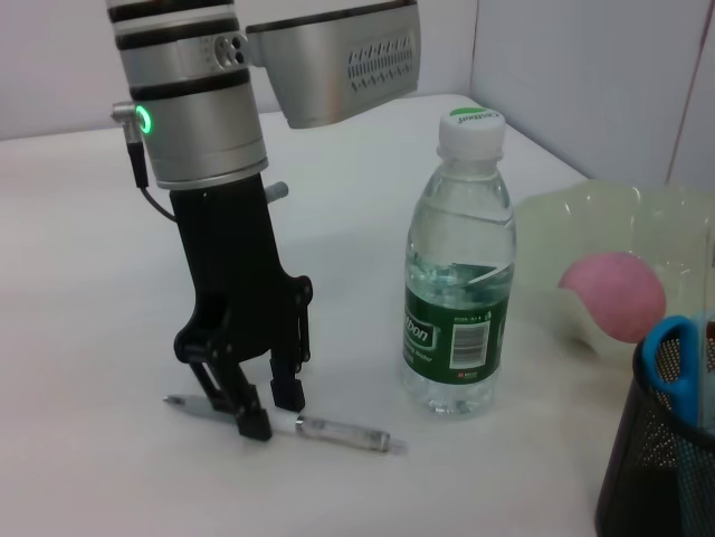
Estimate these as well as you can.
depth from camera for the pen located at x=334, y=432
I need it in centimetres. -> approx. 38.6 cm
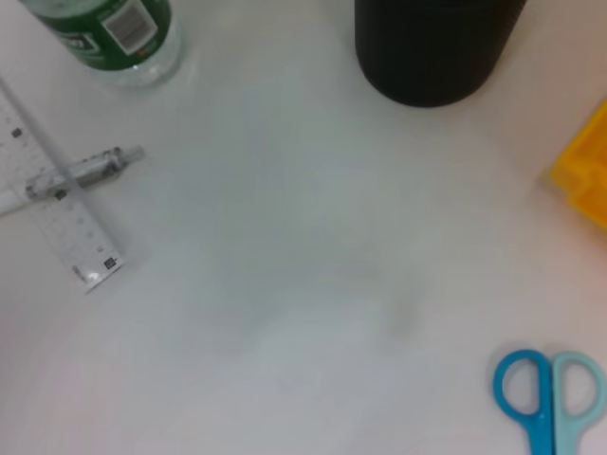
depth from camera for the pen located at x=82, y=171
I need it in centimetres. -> approx. 31.6 cm
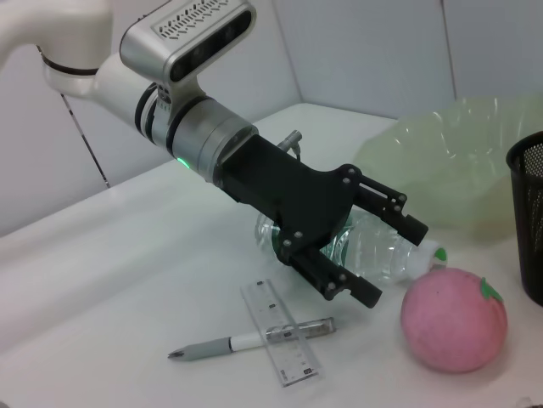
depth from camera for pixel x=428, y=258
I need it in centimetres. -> approx. 39.1 cm
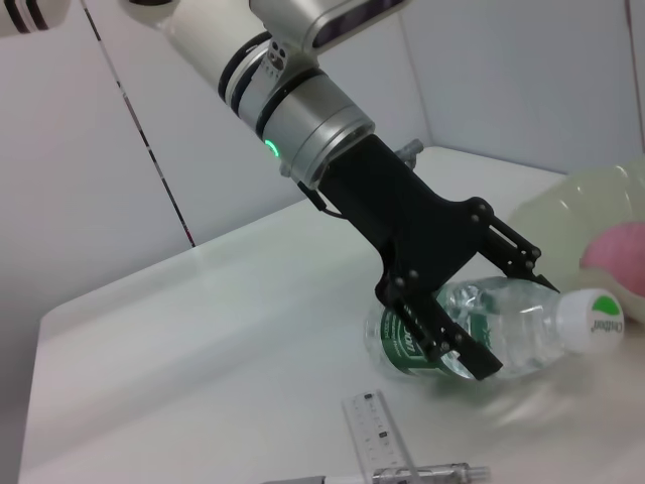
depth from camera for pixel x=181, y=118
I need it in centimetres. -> approx. 80.6 cm
